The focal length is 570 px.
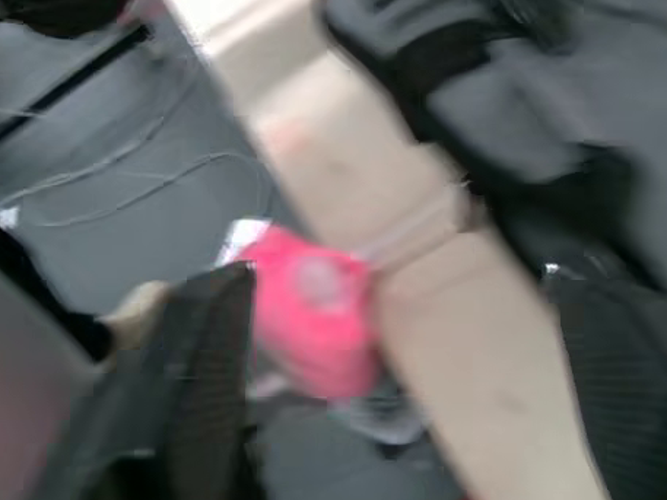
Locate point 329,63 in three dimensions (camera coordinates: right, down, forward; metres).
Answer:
(-0.003, -0.115, 0.348)

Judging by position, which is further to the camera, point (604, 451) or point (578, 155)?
point (578, 155)

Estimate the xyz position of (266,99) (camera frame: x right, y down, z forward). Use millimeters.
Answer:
(-42, -93, 351)

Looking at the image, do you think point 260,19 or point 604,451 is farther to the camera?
point 260,19

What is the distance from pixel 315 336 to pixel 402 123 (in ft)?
0.370

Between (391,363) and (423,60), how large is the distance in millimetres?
142

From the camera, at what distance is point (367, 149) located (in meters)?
0.303

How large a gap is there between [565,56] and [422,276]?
0.372 feet

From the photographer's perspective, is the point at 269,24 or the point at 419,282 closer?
the point at 419,282

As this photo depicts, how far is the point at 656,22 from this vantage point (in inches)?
9.14

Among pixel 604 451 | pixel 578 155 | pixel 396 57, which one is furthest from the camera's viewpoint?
pixel 396 57

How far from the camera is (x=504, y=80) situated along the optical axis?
0.244 metres

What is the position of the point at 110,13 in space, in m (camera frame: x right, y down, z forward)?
(-0.127, -0.134, 0.321)

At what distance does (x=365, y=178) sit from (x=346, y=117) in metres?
0.047

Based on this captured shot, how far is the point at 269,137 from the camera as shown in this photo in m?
0.333

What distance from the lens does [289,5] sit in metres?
0.396

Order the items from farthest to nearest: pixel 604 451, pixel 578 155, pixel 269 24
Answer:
pixel 269 24 → pixel 578 155 → pixel 604 451

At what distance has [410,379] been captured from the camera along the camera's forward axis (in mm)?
232

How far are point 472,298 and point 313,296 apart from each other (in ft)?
0.225

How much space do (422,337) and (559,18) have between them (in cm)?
15.5

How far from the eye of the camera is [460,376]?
0.226m

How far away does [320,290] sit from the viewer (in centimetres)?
25.4

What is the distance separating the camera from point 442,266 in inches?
9.95
